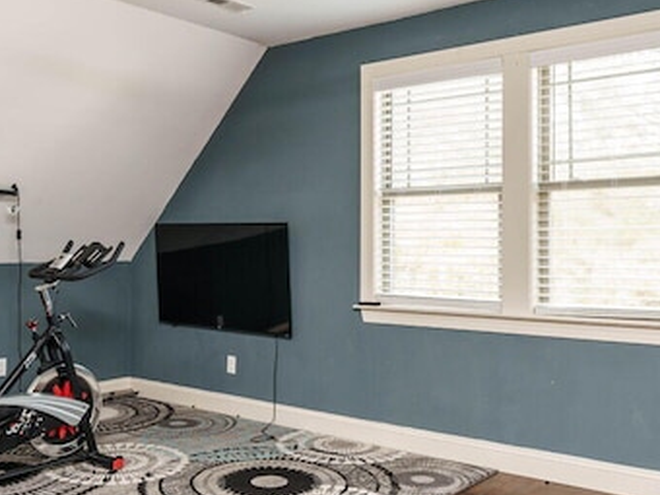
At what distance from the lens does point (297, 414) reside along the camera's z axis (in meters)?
4.95

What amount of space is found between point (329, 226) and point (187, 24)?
1.51 meters

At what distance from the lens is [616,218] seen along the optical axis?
151 inches

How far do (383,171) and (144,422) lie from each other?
227 cm

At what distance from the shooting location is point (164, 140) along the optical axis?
17.2 feet

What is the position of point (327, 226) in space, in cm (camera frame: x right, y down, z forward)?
(-3, -14, 487)

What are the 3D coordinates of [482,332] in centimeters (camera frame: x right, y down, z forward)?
(82, 46, 425)

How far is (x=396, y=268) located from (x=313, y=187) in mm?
787

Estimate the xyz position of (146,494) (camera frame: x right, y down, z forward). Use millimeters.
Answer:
(-879, 1176, 3616)

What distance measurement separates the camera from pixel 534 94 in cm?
407

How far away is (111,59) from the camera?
4383 mm

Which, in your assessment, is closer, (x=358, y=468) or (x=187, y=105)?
(x=358, y=468)

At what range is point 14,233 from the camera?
5.10 meters

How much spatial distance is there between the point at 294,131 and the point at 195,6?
1131mm

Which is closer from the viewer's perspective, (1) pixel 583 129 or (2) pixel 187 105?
(1) pixel 583 129

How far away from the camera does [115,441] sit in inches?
178

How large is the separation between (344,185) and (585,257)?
1514mm

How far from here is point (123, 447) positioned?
173 inches

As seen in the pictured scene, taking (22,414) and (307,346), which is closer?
(22,414)

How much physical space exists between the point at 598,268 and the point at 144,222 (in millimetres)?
3373

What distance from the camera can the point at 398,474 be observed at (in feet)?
13.2
